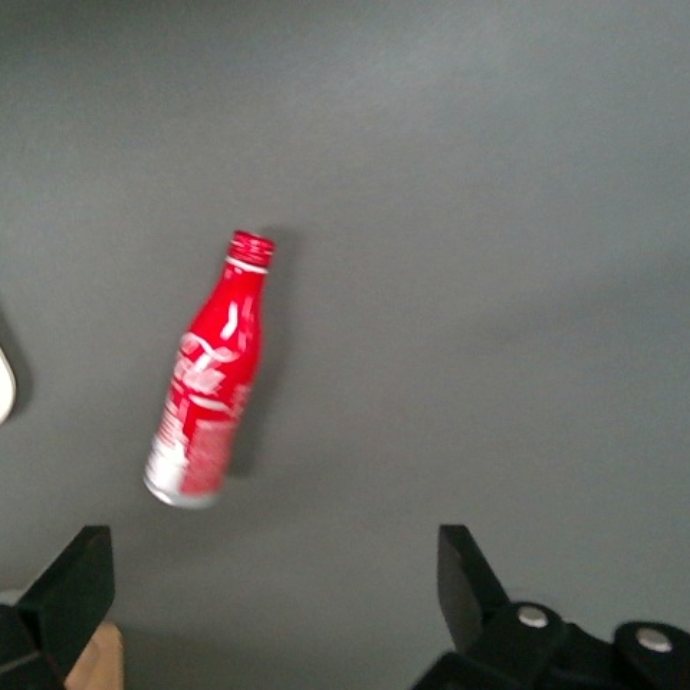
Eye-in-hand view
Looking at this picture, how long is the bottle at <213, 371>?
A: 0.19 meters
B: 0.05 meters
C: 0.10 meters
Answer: A: 0.19 meters
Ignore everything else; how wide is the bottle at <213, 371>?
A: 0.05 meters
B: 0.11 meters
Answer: A: 0.05 meters
